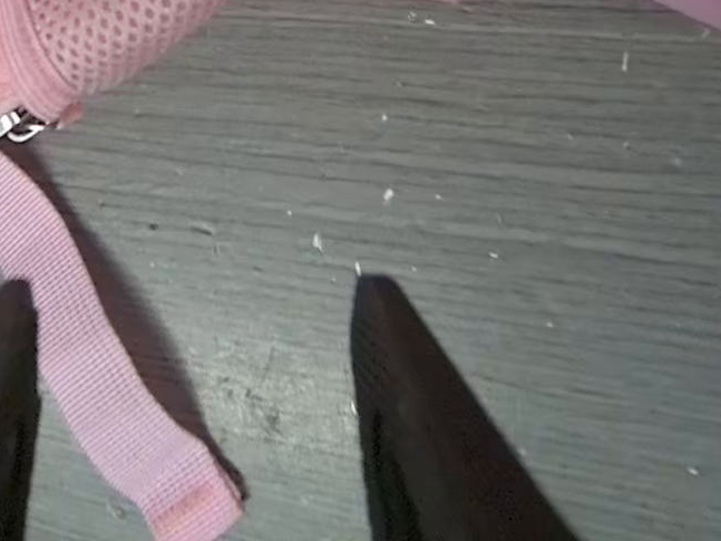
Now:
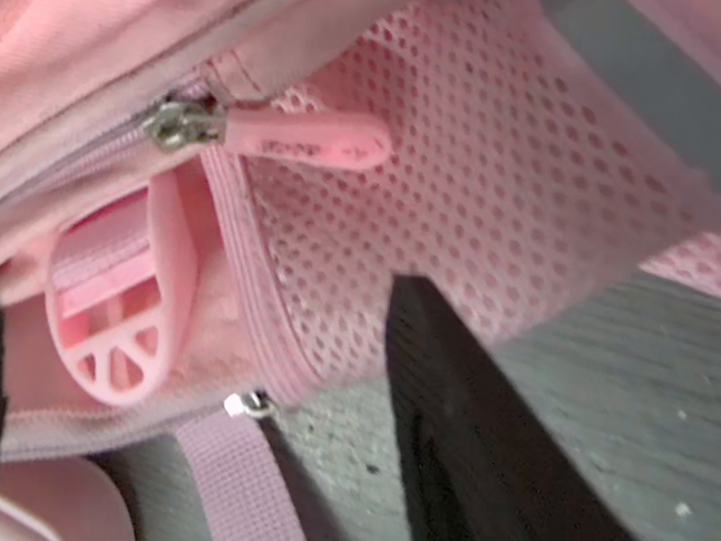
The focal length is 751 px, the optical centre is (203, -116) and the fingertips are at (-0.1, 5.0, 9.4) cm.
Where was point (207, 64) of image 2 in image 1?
out of view
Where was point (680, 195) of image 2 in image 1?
out of view
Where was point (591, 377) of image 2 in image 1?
[316, 103]
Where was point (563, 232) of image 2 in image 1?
out of view
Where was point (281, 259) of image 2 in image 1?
out of view
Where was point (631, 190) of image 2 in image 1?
out of view
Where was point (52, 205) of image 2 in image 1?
out of view
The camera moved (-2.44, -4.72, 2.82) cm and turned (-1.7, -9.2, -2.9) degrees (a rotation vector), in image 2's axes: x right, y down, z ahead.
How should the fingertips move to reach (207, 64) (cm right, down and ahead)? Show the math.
In image 1: out of view, so can't triangulate
Depth by eye ≈ 13.7 cm
Right of the camera ≈ 0.1 cm
Down from the camera ≈ 3.1 cm
Offset = (right, down, depth) − fingertips = (0.1, 3.1, 13.7) − (-0.1, 5.0, 9.4) = (0.2, -1.9, 4.3) cm
Would the fingertips close on that exact spot? no
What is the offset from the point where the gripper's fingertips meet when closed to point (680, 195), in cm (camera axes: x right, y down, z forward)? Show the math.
In image 1: out of view, so can't triangulate
Depth by eye ≈ 10.3 cm
Right of the camera ≈ 6.6 cm
Down from the camera ≈ 4.0 cm
Offset = (right, down, depth) − fingertips = (6.6, 4.0, 10.3) − (-0.1, 5.0, 9.4) = (6.7, -1.0, 0.9) cm
Would the fingertips close on that exact spot? no
